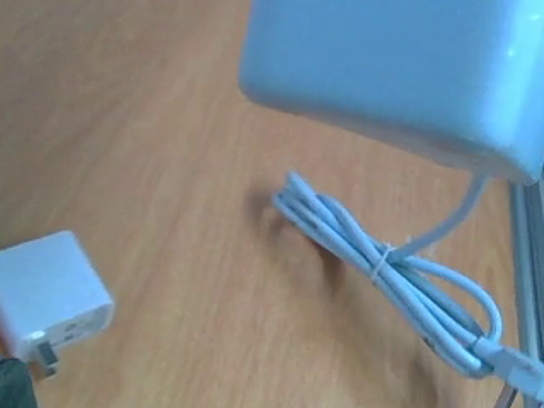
i need the depth for the spot at (483, 390)
1) 209 mm
2) 412 mm
Answer: 2) 412 mm
how much behind the spot at (471, 26) is the spot at (376, 325)
1) 580 mm
2) 338 mm
Answer: 2) 338 mm
how far apart the spot at (471, 26) and the spot at (483, 390)
1) 227 mm
2) 138 mm
3) 373 mm
4) 84 mm
Answer: 3) 373 mm
How far does the spot at (98, 234) lie from the point of view of this shot?
1) 1089 mm
2) 249 mm
3) 408 mm
4) 666 mm
Answer: 3) 408 mm
From the camera, how far is the spot at (353, 345)?
1) 407 mm
2) 999 mm
3) 1566 mm
4) 637 mm
Answer: 1) 407 mm
At what distance from the camera does the spot at (522, 323) appear?
1) 766 mm
2) 457 mm
3) 273 mm
Answer: 2) 457 mm
Quick one: depth of the spot at (34, 198)?
1) 817 mm
2) 412 mm
3) 1623 mm
4) 207 mm
Answer: 2) 412 mm
